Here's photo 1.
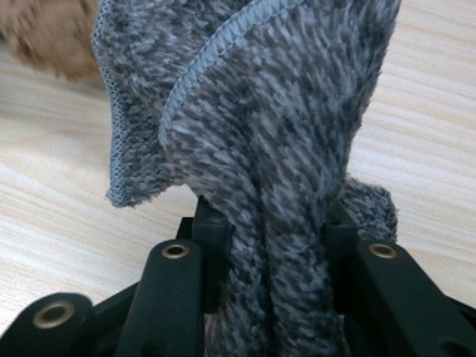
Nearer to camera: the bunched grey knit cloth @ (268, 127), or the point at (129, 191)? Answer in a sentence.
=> I'd say the bunched grey knit cloth @ (268, 127).
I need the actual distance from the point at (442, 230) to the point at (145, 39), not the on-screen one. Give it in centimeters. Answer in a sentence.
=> The distance is about 18.3 cm.
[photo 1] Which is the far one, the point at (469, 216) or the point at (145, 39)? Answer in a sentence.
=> The point at (469, 216) is the more distant one.
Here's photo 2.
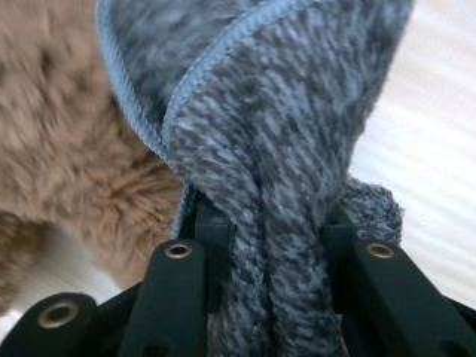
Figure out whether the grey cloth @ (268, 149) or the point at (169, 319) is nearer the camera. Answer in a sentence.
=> That's the point at (169, 319).
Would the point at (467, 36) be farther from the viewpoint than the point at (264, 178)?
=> Yes
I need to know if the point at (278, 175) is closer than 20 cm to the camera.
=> Yes
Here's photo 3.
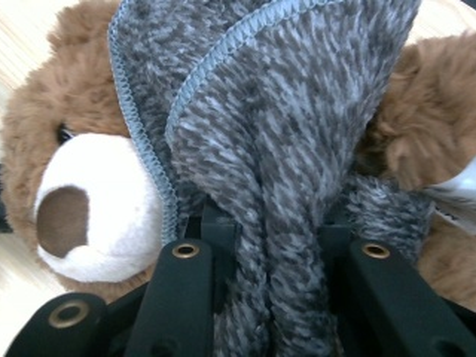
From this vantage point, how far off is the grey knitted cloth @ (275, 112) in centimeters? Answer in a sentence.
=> It's 7.4 cm away.
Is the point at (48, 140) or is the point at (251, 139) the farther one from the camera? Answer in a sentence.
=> The point at (48, 140) is farther.
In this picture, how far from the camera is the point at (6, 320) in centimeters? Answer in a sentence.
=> That's 19.3 cm.
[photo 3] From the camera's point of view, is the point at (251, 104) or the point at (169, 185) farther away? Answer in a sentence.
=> It's the point at (169, 185).
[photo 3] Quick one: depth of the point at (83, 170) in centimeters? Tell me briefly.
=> Depth: 12.6 cm.
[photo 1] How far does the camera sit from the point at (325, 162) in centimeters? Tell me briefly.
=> Roughly 7.5 cm from the viewpoint.
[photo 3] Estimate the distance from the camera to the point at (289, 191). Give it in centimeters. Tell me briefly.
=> Estimated at 7.4 cm.
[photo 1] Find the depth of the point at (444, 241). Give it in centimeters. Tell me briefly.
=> About 18.0 cm from the camera.
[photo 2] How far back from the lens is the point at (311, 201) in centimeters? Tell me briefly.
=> Looks like 7.6 cm.
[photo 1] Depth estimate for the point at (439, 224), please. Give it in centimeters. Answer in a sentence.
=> The point at (439, 224) sits about 18.4 cm away.
